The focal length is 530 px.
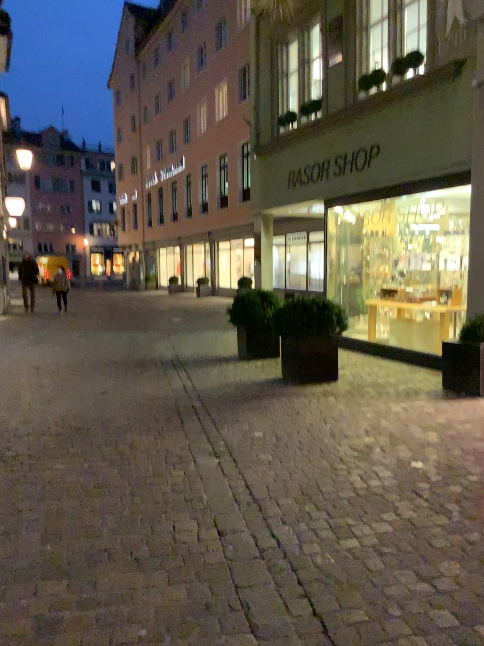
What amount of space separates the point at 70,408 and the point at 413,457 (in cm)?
295

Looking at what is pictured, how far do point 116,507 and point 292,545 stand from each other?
97 centimetres

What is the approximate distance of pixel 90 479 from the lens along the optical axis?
3.21 m

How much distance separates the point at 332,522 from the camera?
8.89ft

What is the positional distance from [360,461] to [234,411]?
152 centimetres

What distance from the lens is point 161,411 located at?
477 centimetres

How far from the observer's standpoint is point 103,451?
3707mm

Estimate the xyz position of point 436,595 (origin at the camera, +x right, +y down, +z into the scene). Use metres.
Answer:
(0.77, 1.10, 2.11)

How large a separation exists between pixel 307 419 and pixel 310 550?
2.10 metres

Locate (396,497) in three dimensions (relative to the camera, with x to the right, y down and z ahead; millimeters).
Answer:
(866, 1013, 2988)

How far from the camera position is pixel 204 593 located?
2.13m

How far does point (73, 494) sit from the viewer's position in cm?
299

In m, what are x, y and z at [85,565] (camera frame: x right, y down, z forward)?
(-0.67, 1.07, 2.30)

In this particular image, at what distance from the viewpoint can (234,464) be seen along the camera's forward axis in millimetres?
3529

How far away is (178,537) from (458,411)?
305 cm

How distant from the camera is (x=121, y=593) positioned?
2111mm

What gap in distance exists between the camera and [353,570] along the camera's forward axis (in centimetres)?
229
